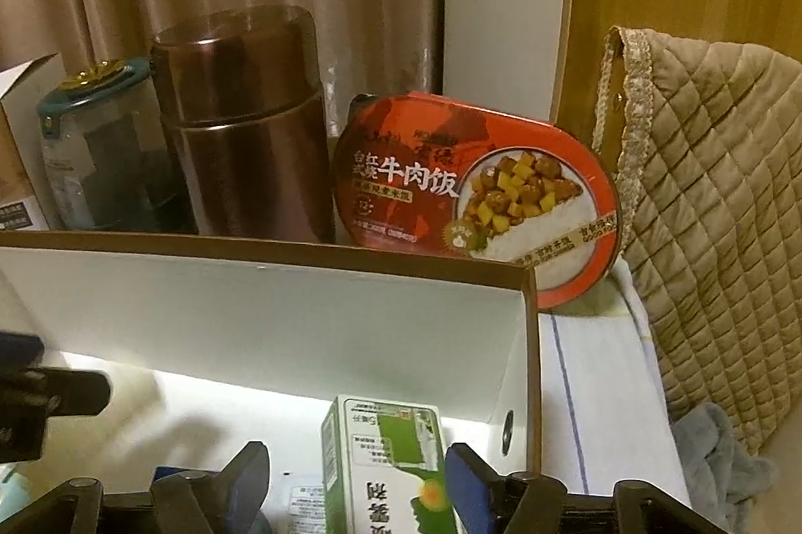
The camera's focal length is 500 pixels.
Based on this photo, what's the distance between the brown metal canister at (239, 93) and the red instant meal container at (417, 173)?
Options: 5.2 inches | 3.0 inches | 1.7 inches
5.2 inches

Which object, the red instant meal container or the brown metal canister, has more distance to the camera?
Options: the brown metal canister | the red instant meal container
the red instant meal container

